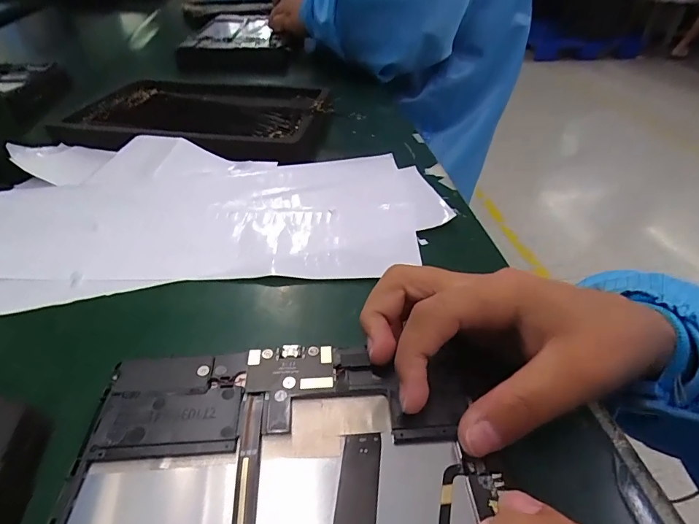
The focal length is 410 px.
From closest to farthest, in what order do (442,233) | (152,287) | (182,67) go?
(152,287) → (442,233) → (182,67)

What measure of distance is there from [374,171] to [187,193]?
145 millimetres

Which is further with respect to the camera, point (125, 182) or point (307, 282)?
point (125, 182)

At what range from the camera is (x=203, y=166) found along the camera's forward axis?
33.0cm

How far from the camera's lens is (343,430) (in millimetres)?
156

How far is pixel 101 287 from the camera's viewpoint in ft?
0.803

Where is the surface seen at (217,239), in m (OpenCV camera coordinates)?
(-0.089, -0.015, 0.275)

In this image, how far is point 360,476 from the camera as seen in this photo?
14.3 centimetres

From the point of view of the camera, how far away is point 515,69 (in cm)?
69.0

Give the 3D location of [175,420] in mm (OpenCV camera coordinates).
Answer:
(-66, 60, 154)

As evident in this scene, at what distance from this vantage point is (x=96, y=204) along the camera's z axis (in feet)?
0.982

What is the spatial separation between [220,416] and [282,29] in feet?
2.022

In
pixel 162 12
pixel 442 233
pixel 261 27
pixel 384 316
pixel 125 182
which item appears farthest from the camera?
pixel 162 12

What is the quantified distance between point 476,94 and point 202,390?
635 mm

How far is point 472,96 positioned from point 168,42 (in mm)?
996

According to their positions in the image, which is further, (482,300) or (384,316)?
(384,316)

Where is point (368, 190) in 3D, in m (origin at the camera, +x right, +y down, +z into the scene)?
(0.014, -0.053, 0.305)

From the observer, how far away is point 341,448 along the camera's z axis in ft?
0.496

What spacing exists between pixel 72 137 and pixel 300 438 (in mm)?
370

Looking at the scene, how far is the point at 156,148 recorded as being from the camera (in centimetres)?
34.3

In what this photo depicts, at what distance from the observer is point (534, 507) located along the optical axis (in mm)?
125

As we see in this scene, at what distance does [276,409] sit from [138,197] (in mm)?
224

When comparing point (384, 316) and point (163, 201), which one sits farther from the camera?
point (163, 201)
